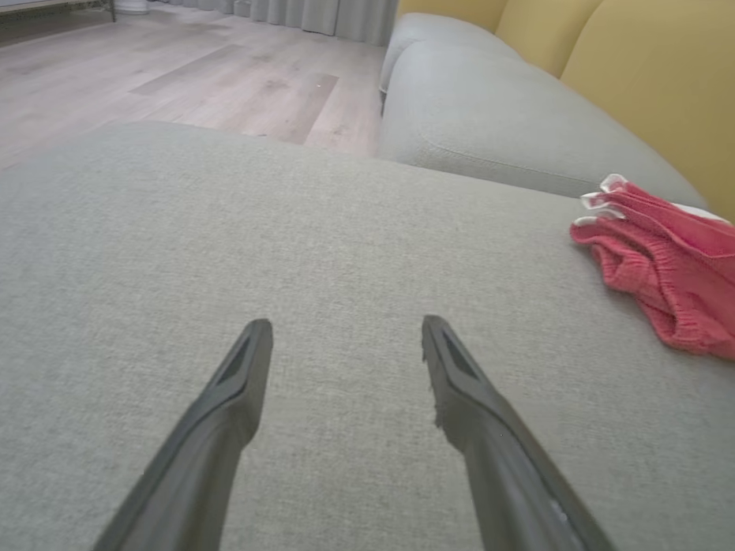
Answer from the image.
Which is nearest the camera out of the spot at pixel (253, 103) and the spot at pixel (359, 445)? I'd say the spot at pixel (359, 445).
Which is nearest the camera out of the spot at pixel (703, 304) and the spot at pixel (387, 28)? I'd say the spot at pixel (703, 304).
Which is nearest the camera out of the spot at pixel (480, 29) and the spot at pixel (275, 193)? I'd say the spot at pixel (275, 193).
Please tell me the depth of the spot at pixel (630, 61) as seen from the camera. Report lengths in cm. 110.1 centimeters from the camera.
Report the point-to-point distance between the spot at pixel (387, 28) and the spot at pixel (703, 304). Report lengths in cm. ~371.7 centimeters
